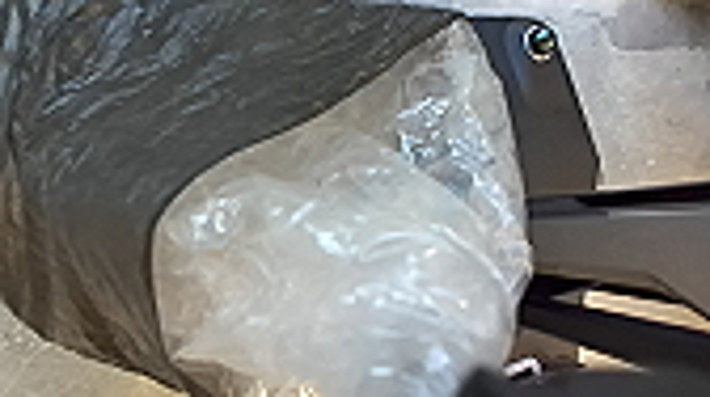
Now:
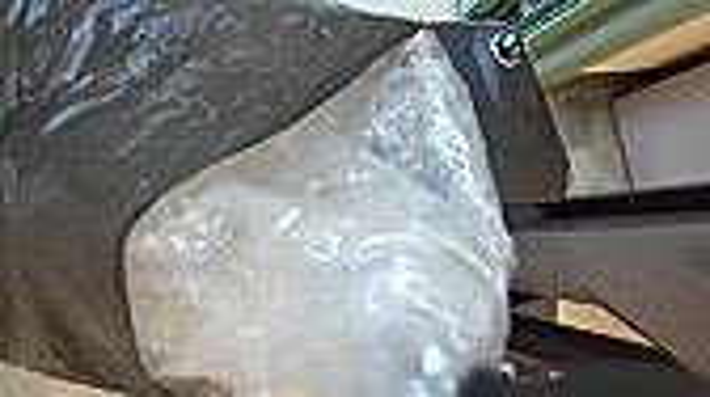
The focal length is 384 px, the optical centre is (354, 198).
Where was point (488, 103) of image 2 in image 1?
[518, 98]
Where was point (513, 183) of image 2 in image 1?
[541, 176]
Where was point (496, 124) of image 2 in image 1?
[525, 119]
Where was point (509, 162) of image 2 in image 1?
[536, 157]
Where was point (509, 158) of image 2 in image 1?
[536, 153]
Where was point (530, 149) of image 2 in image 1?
[558, 145]
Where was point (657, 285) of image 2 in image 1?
out of view
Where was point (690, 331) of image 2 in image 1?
out of view
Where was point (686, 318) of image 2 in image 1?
out of view
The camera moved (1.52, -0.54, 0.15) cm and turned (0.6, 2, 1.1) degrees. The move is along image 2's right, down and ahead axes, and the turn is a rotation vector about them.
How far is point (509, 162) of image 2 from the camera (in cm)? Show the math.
Match in image 1: (536, 157)
Lens distortion: small
Without the rotation = (536, 157) rotated by (-0.6, -2, -1.1) degrees = (519, 158)
Shift in x = 519 - 509 = 10 px
Pixels from centre = 519 - 354 = 165 px
Depth = (focal length * move right - pixels from centre * move ahead) / shift = (384 * 1.52 - 165 * 0.15) / 10 = (583.68 - 24.75) / 10 = 558.93 / 10 = 55.9 cm
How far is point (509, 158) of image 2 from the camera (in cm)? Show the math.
Match in image 1: (536, 153)
Lens distortion: small
Without the rotation = (536, 153) rotated by (-0.6, -2, -1.1) degrees = (519, 154)
Shift in x = 519 - 509 = 10 px
Pixels from centre = 519 - 354 = 165 px
Depth = (focal length * move right - pixels from centre * move ahead) / shift = (384 * 1.52 - 165 * 0.15) / 10 = (583.68 - 24.75) / 10 = 558.93 / 10 = 55.9 cm
